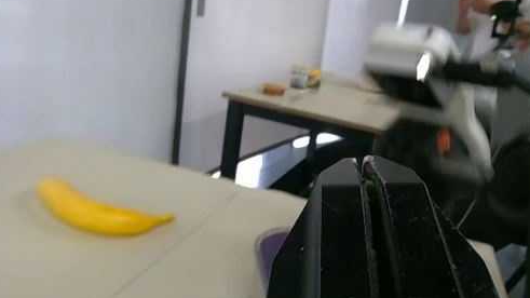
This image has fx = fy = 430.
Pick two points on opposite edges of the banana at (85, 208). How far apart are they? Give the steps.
Physical size ~ 15.4 cm
Edge pixels: (36, 193), (151, 229)
Size in the image = sqrt((151 - 36)**2 + (229 - 193)**2) = 121 px
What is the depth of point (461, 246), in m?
0.066
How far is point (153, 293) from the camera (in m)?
0.414
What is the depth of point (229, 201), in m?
0.641
